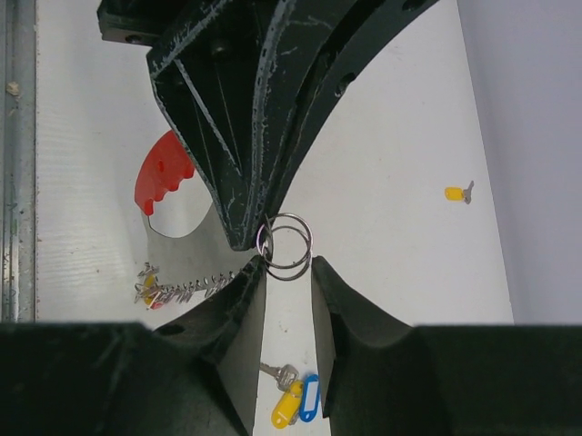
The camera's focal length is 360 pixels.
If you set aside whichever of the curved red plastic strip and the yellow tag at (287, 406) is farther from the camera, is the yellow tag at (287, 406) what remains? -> No.
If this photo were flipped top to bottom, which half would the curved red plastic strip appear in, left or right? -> Left.
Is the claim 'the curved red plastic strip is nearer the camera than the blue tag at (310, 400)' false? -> No.
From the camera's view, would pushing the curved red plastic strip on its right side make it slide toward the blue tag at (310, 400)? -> No.
